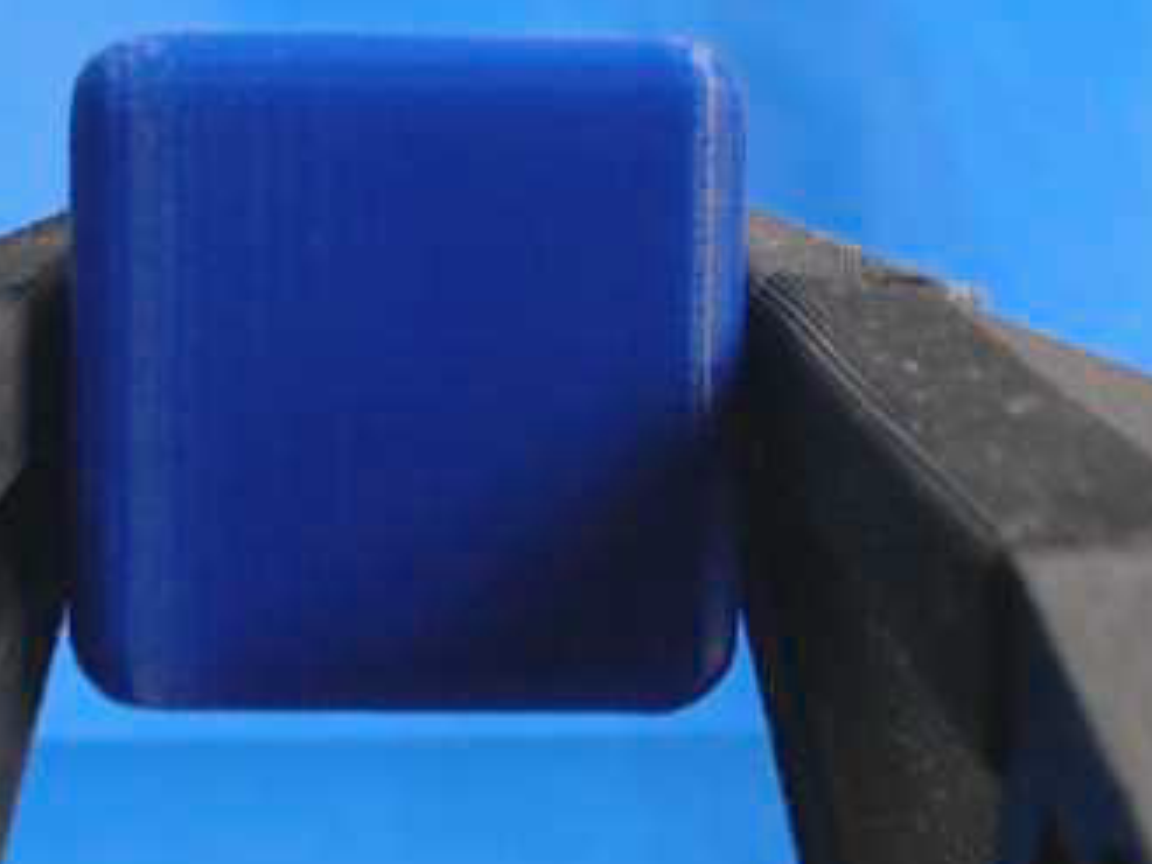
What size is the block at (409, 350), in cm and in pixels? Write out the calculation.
Real span ≈ 3.5 cm
Edges: (409, 40), (409, 711)
Apparent span = 711 - 40 = 671 px
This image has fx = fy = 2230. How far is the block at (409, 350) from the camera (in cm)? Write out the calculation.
Distance = focal length · real span / apparent span = 2230 · 3.5 / 671 = 11.6 cm
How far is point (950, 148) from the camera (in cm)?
55.3
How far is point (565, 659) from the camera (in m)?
0.12
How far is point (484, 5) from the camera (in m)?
0.58
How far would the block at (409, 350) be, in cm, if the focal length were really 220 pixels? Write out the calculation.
Distance = focal length · real span / apparent span = 220 · 3.5 / 671 = 1.1 cm
